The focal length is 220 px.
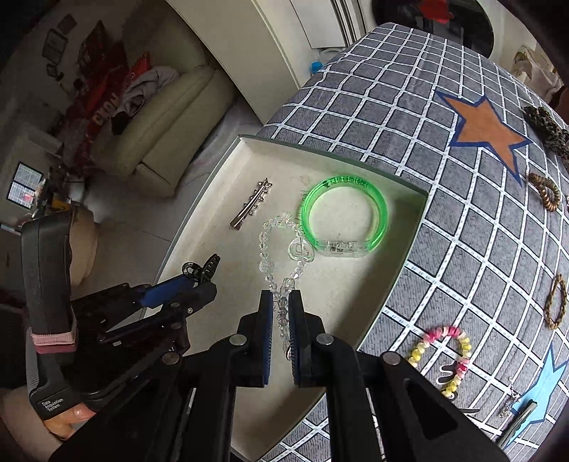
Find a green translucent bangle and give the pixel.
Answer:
(381, 209)

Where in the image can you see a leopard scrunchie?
[548,128]

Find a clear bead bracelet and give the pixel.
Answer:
[268,248]

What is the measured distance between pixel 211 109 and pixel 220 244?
99.3 centimetres

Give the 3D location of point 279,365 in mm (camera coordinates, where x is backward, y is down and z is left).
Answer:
(-179, 113, 0)

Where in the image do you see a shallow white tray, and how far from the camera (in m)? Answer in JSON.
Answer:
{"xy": [359, 284], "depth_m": 0.174}

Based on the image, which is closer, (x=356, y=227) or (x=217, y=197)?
(x=356, y=227)

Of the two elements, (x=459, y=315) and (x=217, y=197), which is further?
(x=217, y=197)

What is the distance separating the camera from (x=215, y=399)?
0.048m

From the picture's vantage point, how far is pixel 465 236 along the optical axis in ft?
0.479

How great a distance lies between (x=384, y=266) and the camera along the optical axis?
0.169 m

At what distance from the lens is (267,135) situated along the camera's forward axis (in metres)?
0.263

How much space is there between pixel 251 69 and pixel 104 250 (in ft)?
5.807

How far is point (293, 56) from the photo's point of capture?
587 mm

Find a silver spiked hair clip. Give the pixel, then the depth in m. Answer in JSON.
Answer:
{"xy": [251, 208], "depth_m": 0.227}

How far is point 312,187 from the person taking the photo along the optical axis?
0.213m

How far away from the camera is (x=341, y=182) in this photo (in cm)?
19.6

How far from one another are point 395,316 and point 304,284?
0.085m

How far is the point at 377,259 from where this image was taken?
17.3cm

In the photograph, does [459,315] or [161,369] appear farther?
[459,315]

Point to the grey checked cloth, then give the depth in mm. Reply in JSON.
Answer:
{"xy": [445, 177], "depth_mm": 165}

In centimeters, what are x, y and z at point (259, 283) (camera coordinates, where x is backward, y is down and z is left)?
(-20.8, 4.0, 1.8)

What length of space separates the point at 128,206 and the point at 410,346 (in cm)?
181.8
